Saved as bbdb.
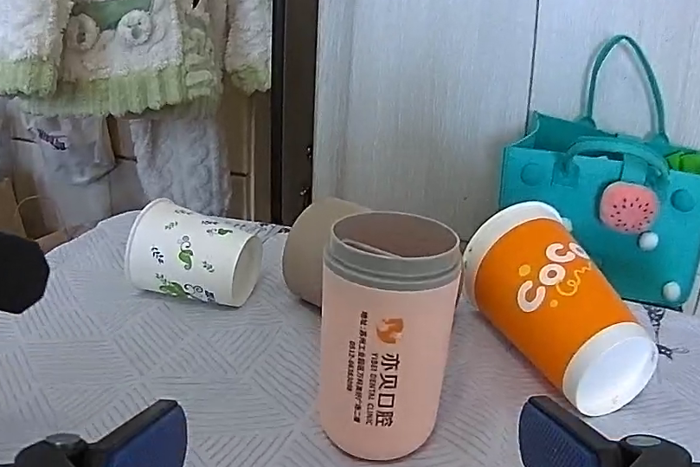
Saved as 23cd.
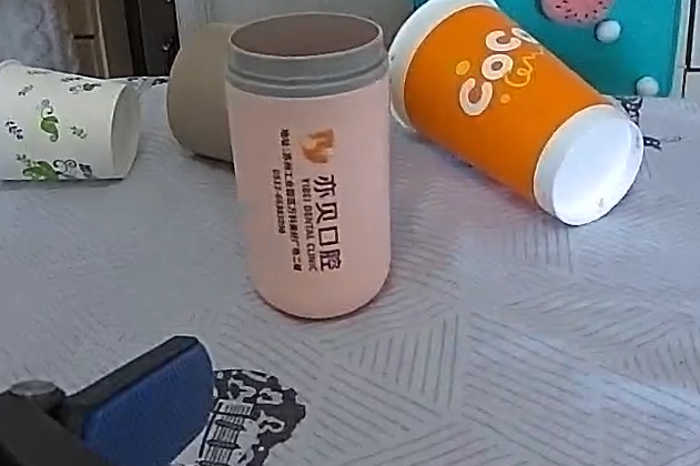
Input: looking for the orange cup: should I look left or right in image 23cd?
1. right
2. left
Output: 1
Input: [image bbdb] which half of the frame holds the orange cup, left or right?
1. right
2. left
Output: 1
